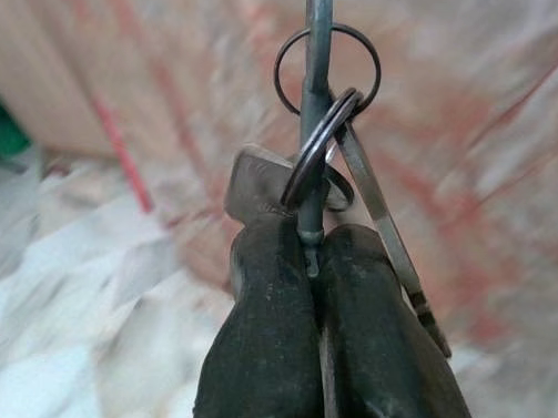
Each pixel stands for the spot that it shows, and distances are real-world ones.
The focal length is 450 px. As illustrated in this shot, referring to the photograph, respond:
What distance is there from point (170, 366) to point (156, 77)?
2.185 feet

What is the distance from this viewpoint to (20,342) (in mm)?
1167

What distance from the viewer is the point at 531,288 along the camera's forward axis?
48.6cm

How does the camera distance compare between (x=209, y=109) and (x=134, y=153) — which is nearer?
(x=209, y=109)

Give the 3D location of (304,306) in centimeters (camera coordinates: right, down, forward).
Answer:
(0.4, 1.4, 6.5)

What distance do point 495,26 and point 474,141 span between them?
4.04 inches

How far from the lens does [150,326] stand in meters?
1.081

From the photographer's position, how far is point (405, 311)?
0.066 m

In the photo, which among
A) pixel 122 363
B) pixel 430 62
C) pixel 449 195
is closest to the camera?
pixel 430 62

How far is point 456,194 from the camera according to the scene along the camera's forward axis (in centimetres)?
45.7

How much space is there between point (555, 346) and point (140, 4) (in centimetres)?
61.3

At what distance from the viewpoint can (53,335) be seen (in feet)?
3.778

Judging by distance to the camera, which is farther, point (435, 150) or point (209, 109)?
point (209, 109)

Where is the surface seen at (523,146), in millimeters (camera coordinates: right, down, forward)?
(214, -54, 396)

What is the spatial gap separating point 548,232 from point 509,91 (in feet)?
0.500

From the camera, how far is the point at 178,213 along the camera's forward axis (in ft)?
2.362

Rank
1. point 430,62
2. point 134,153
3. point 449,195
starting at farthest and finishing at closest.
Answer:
point 134,153
point 449,195
point 430,62

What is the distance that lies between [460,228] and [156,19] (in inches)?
15.75

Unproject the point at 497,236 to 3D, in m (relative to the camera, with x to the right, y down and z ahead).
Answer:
(0.227, 0.029, 0.465)

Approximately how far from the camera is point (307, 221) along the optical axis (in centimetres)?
8.8

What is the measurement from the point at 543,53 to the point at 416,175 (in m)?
0.157

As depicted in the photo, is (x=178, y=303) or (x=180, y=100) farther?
(x=178, y=303)

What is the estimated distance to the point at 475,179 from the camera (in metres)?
0.437
